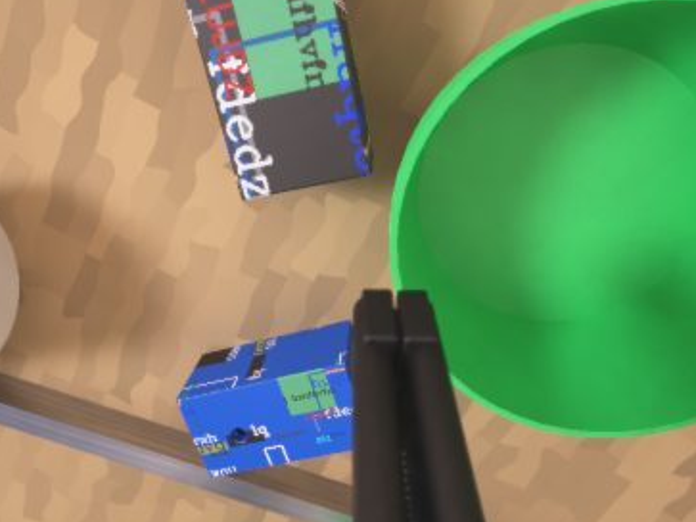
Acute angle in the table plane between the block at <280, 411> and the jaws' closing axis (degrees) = 18
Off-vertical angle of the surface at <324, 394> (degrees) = 90
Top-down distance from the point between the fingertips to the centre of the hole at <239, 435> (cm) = 9
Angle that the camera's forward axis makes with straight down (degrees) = 23
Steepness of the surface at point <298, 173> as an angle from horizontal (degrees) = 0
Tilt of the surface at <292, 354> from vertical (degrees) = 0
